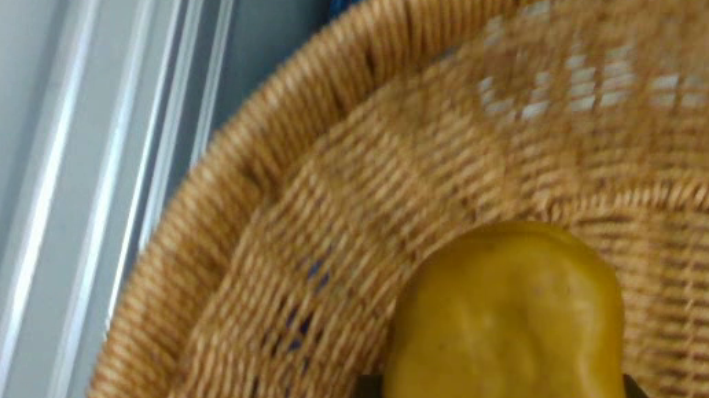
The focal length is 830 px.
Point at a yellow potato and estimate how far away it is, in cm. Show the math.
Pixel: (510, 380)
Edge pixels: (383, 391), (624, 378)
Span in pixels = sqrt((624 - 383)^2 + (391 - 378)^2) = 241 px
Actual span ≈ 4.4 cm
Distance from the camera = focal length * actual span / span in pixels = 830 * 4.4 / 241 = 15.2 cm
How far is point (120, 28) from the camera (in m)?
0.391
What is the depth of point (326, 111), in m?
0.204
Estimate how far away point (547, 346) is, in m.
0.149
